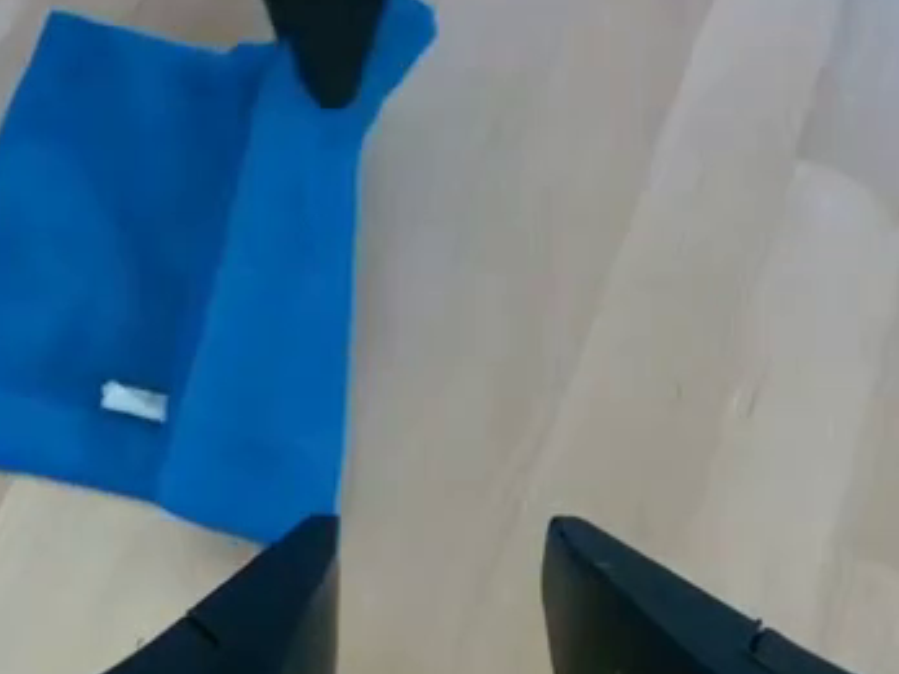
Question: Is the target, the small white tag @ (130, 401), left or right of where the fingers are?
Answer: left

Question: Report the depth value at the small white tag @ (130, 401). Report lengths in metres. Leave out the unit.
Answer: 0.24

